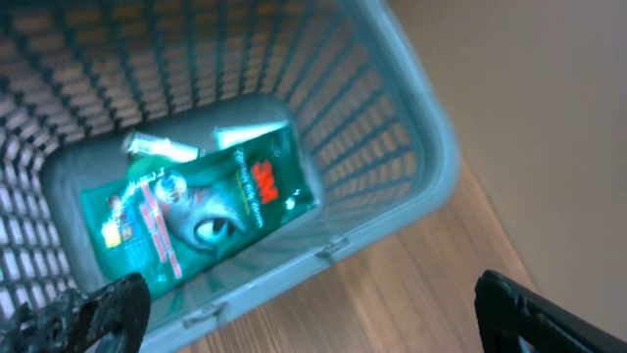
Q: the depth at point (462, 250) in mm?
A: ~622 mm
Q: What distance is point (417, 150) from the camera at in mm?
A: ~321 mm
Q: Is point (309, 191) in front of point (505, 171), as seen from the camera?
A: yep
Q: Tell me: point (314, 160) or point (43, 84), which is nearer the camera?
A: point (43, 84)
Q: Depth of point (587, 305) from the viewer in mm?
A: ~570 mm
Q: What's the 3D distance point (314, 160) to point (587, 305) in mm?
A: ~561 mm
